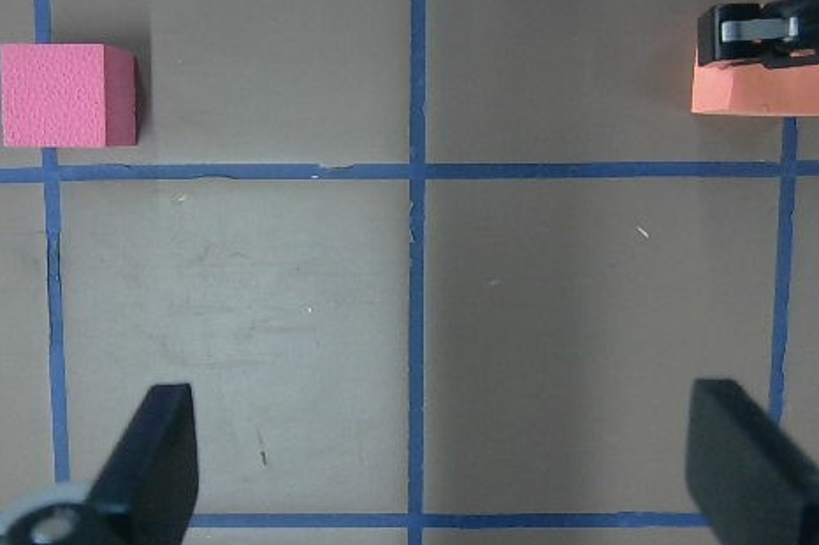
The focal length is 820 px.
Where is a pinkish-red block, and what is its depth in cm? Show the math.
Location: (69, 95)
Edge pixels: (2, 95), (134, 95)
Size in the image = 134 - 2 = 132 px
True size ≈ 7.6 cm
Distance from the camera = focal length · true size / size in the image = 820 · 7.6 / 132 = 47.2 cm
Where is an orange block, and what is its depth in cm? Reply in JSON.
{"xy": [744, 90], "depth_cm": 46.5}
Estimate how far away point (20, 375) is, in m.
0.549
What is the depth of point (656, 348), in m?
0.543
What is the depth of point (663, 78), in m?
0.524
